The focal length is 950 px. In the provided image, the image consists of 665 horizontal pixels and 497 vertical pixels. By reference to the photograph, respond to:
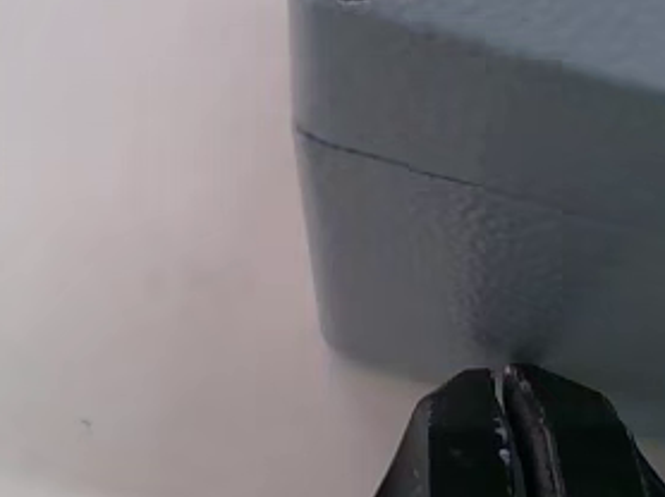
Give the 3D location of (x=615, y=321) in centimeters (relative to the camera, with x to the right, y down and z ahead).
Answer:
(2.3, 0.6, 7.6)

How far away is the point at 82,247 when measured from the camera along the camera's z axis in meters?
0.112

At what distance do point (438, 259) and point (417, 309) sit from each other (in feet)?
0.035

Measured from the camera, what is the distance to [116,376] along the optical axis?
0.104 m

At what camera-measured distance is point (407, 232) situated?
7.5 centimetres

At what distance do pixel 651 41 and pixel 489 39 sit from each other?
1.1 centimetres

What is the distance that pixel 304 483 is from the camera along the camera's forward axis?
0.320 ft

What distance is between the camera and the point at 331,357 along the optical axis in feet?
0.343

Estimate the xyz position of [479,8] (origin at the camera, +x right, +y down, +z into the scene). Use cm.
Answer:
(0.9, -1.5, 5.8)

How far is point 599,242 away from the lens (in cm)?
6.9

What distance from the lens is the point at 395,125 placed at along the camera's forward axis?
0.066 metres

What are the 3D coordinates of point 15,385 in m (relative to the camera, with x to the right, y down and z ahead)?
(-0.034, 0.015, 0.104)

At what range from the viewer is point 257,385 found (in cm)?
10.4

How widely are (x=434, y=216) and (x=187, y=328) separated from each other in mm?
44

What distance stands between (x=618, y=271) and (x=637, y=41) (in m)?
0.019

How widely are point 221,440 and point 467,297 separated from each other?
0.035m

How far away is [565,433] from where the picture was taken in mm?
76
